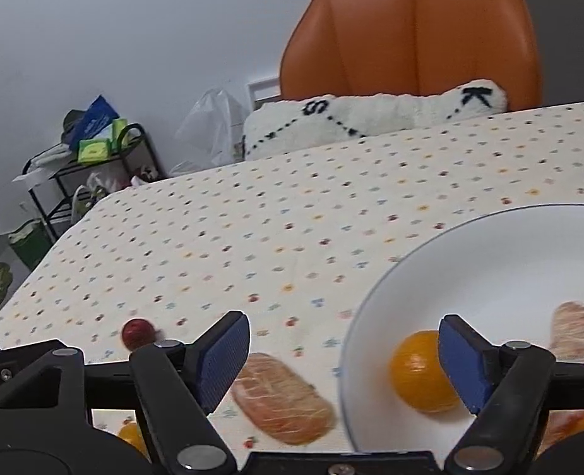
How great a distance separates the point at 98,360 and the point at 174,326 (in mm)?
67

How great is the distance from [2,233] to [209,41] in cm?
184.9

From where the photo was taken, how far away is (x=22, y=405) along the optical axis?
73 mm

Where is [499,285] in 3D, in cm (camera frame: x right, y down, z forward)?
(11.7, 2.8, 24.9)

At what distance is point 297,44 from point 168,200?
1.482ft

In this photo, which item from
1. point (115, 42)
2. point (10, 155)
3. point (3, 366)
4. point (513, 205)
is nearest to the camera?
point (3, 366)

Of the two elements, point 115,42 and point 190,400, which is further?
point 115,42

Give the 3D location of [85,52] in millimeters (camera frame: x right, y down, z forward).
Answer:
(-902, -768, 1770)

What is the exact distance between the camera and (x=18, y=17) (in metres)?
1.706

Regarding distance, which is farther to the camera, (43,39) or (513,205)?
(43,39)

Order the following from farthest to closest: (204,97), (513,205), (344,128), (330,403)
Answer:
1. (204,97)
2. (344,128)
3. (513,205)
4. (330,403)

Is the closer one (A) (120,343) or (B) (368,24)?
(A) (120,343)

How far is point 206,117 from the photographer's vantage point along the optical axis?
1.583 m

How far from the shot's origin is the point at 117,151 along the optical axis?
1.767 metres

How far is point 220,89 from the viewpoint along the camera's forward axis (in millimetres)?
1604

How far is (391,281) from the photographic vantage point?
0.247 m

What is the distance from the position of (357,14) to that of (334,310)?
64.9cm

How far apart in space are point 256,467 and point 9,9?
92.06 inches

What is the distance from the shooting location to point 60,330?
37.3 cm

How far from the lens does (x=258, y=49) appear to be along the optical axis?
166.0 centimetres

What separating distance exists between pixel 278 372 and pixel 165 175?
1.914 meters

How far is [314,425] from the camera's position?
22.2 cm

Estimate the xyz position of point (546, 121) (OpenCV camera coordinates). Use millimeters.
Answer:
(255, -116, 415)
